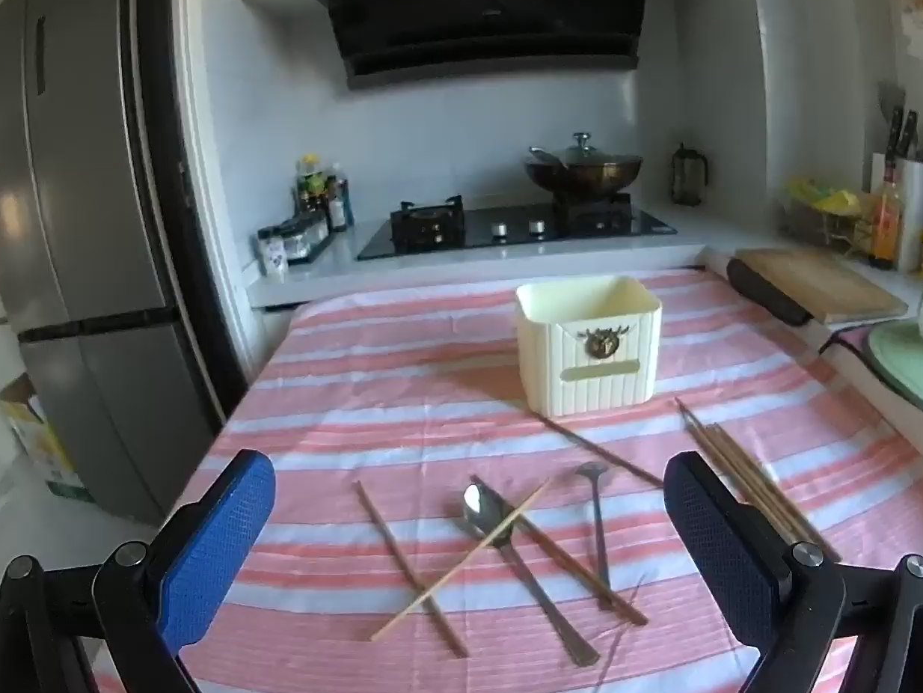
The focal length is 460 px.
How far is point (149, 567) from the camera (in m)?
0.061
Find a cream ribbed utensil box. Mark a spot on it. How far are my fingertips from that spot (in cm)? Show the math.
Where the fingertips would meet: pixel (467, 444), depth ≈ 13.1 cm
Cream ribbed utensil box: pixel (586, 332), depth ≈ 49.2 cm
Forward = object depth - fingertip depth = 49.2 - 13.1 = 36.1 cm
Right of the fingertips ≈ 12.8 cm
Down from the fingertips ≈ -2.5 cm
Straight-line distance = sqrt(forward^2 + right^2 + down^2) = sqrt(36.1^2 + 12.8^2 + (-2.5)^2) = 38.4 cm
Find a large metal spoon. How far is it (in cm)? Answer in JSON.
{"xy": [486, 512], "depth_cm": 39.9}
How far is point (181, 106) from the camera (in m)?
0.725
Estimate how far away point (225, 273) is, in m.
0.888
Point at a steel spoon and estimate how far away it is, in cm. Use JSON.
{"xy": [590, 471], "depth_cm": 44.7}
